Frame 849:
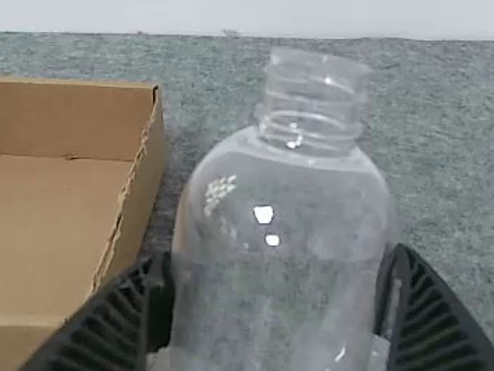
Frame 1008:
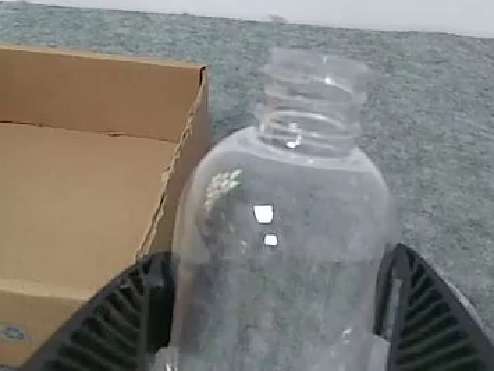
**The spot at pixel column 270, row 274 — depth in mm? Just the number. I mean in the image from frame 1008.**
121

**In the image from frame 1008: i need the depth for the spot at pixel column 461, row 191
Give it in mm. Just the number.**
343

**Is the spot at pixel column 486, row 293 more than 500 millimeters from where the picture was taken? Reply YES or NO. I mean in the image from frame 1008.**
NO

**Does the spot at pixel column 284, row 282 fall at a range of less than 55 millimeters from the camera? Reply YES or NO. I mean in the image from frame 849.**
NO

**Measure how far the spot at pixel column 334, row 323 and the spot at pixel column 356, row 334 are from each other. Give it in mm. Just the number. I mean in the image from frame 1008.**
5

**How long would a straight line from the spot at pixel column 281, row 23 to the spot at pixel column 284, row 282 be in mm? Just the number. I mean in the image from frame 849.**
391

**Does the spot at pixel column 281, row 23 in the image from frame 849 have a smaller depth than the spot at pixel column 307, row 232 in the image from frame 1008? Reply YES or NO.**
NO

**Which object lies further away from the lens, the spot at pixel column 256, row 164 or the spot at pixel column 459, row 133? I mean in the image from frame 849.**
spot at pixel column 459, row 133

